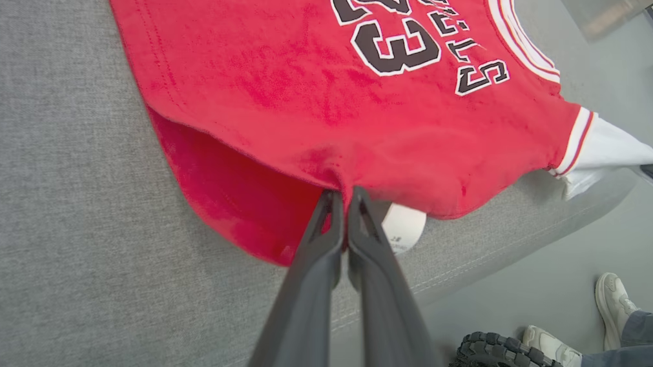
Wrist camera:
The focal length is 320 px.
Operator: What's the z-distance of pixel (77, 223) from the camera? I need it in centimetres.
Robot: It's about 13.2 centimetres away.
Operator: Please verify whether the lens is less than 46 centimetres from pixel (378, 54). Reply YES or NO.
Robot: YES
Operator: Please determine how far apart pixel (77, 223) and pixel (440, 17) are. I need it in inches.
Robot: ~12.1 inches
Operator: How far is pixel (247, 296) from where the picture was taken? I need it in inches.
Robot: It's 6.5 inches away.
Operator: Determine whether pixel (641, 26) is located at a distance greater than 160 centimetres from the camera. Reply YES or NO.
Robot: YES
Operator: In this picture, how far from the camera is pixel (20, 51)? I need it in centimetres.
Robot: About 13.5 centimetres.
